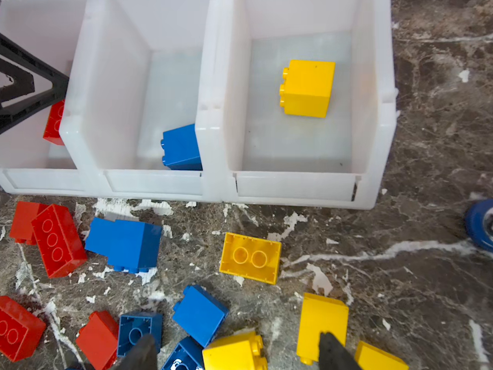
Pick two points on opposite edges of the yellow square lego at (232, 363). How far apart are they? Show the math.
Actual size ≈ 4.7 cm
Edge pixels: (205, 369), (265, 357)
Size in pixels = sqrt((265 - 205)^2 + (369 - 357)^2) = 61 px
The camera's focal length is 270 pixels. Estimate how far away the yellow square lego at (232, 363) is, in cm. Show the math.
Depth = focal length * actual size / size in pixels = 270 * 4.7 / 61 = 20.8 cm
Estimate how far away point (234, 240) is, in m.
0.228
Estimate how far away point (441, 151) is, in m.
0.224
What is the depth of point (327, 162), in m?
0.241
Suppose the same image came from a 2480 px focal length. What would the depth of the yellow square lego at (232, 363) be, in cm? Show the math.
Depth = focal length * actual size / size in pixels = 2480 * 4.7 / 61 = 191.1 cm
